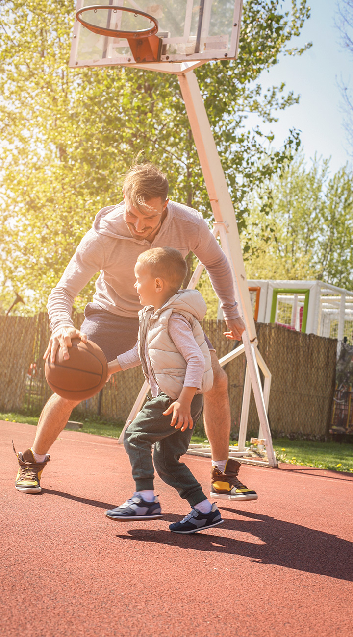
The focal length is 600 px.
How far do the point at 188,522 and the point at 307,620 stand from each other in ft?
3.42

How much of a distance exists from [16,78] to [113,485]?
17662 millimetres

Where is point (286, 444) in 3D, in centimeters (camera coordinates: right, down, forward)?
(183, 211, 1009)

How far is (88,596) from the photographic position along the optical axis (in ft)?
6.44

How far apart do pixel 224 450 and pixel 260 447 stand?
343 cm

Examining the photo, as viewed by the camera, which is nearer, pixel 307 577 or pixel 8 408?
pixel 307 577

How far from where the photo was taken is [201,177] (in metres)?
12.8

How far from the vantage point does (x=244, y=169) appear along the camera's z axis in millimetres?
13602

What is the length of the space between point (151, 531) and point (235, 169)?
1161 centimetres

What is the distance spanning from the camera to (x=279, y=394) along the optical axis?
11.1 meters

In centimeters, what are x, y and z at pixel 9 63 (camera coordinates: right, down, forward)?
(-512, -782, 1850)

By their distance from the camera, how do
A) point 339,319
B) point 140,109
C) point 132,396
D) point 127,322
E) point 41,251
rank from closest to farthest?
point 127,322 < point 132,396 < point 140,109 < point 339,319 < point 41,251

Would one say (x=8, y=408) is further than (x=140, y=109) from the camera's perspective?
No

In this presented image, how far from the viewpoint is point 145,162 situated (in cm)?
372

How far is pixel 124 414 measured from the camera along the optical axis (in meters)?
11.1

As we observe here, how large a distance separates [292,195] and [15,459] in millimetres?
28934

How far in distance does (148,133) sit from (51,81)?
563cm

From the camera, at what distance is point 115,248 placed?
3500mm

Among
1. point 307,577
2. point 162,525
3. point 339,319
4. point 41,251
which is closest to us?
point 307,577

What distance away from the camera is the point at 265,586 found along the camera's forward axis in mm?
2270

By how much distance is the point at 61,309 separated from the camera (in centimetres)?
320

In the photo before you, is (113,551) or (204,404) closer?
(113,551)

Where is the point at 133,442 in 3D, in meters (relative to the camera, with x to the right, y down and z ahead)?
(-0.21, 0.59, 2.88)
